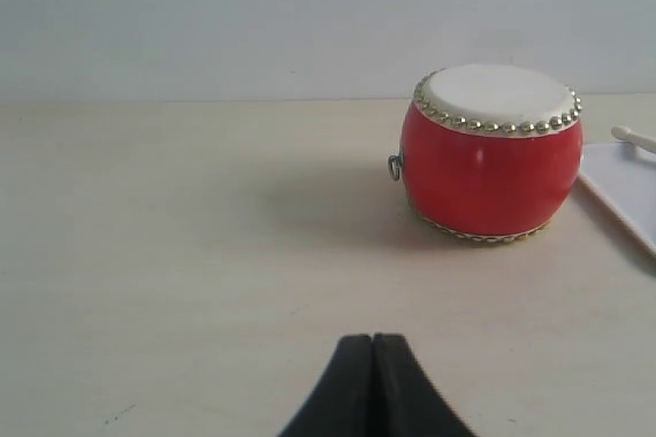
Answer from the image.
<question>If the white tray @ [648, 190] must end up exactly halfway across the photo, which way does it travel, left or right?</question>
<answer>Left.</answer>
<question>Sliding the drum straight sideways out of the frame, which way is the shorter trip, right or left?</question>
<answer>Right.</answer>
<question>If the camera swivels sideways, in which direction, right or left, does the drum get centred before it is lost?</question>
<answer>Right.</answer>
